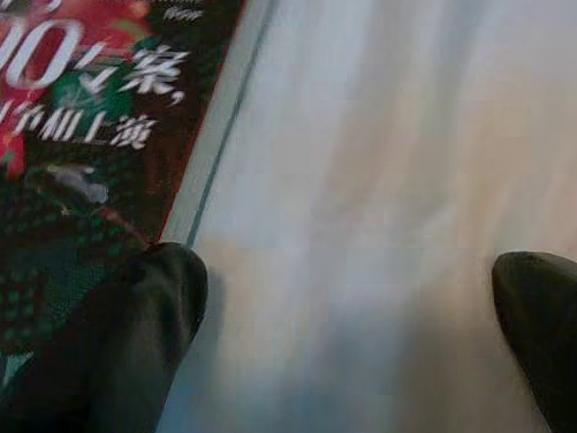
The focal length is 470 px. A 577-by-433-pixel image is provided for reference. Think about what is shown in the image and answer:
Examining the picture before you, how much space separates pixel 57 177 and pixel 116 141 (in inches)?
0.68

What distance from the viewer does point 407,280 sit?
10.4cm

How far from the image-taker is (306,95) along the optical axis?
12.9 centimetres

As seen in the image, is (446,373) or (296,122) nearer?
(446,373)

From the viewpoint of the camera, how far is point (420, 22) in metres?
0.14

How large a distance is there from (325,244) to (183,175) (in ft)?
0.12

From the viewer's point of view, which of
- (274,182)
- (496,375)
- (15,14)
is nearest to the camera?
(496,375)

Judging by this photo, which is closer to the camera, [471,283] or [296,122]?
[471,283]

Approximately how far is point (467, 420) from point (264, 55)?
4.22 inches

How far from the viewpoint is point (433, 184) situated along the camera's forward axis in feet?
0.37

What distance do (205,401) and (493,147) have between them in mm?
91

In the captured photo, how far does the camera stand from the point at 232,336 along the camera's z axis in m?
0.10

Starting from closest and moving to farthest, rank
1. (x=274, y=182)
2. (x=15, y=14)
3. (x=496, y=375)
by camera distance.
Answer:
(x=496, y=375), (x=274, y=182), (x=15, y=14)

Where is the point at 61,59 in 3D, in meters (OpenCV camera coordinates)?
(-0.065, -0.045, 0.137)

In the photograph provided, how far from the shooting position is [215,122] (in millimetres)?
122

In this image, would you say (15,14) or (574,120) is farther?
(15,14)

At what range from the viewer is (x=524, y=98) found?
0.12 meters

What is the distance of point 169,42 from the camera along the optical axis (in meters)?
0.13

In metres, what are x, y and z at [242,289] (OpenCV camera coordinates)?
(-0.011, 0.017, 0.109)

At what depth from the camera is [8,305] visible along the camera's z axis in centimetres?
10.7

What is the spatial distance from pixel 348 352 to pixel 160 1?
112 mm

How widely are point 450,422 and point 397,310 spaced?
25 mm

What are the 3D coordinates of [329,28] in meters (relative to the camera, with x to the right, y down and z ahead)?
(0.012, -0.056, 0.139)
